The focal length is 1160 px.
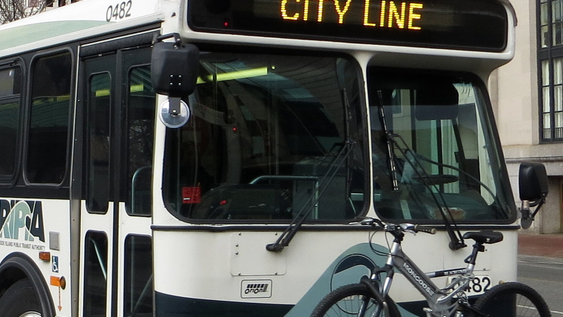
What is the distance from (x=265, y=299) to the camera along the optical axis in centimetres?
600

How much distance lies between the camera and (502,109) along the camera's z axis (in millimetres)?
41223

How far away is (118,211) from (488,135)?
224cm

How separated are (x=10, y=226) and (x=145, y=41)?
2.10 meters

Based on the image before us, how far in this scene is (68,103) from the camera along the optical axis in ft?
23.1

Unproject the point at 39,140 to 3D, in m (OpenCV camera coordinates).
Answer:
(-1.57, -0.12, 7.40)

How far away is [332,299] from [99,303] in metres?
1.48

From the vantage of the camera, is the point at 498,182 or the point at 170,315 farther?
the point at 498,182

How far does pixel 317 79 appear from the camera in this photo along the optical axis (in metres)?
6.34

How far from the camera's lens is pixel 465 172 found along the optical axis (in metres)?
6.78

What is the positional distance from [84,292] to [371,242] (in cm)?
171

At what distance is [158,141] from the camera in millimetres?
6006

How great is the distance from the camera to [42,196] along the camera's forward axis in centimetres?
727

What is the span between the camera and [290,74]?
6.28m

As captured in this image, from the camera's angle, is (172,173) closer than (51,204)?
Yes

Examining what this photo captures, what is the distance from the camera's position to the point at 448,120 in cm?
682

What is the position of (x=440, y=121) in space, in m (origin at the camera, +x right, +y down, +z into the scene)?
(0.91, -0.21, 6.78)

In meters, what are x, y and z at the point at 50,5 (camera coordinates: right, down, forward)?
(-7.58, -5.03, 37.75)

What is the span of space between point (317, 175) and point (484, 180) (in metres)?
1.15

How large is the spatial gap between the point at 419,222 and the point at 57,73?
2472mm
